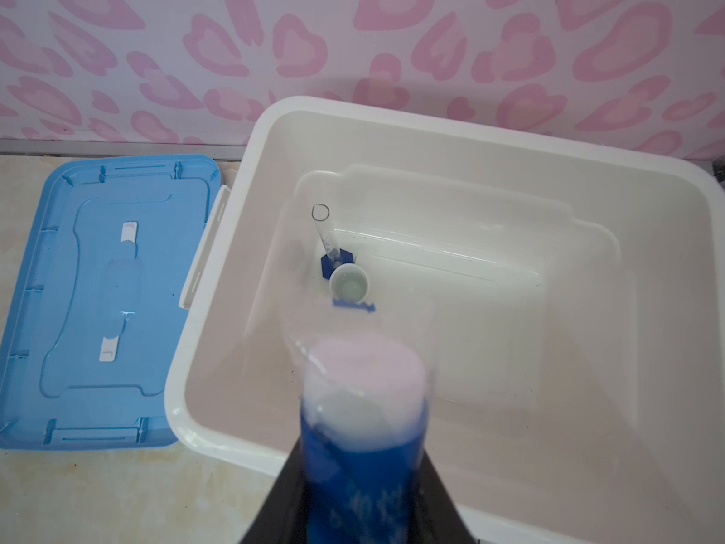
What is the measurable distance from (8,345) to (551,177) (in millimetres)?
596

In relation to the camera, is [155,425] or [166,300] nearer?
[155,425]

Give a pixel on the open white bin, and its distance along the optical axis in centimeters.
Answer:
(214, 329), 20.1 centimeters

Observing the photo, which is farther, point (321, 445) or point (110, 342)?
point (110, 342)

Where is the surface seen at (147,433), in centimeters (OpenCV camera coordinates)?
(-23.9, 16.8, 33.2)

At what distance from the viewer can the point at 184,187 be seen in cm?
40.3

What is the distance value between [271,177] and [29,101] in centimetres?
41.8

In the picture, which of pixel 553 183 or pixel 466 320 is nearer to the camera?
pixel 553 183

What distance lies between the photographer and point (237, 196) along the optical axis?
0.694 feet

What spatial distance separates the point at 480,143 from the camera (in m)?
0.22

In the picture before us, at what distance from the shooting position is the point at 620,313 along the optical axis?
0.837 feet

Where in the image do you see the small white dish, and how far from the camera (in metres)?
(350,285), 0.350 metres

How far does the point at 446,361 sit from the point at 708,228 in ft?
0.74

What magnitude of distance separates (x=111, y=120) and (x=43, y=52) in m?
0.09

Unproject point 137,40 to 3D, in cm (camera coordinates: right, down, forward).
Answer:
(-23.2, -22.3, 30.7)

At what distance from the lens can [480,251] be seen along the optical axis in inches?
14.10

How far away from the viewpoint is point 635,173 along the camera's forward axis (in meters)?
0.21

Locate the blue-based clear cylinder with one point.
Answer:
(326, 235)

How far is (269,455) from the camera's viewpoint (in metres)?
0.17

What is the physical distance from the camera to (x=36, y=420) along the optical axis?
33.6 centimetres

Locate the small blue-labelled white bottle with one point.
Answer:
(364, 415)
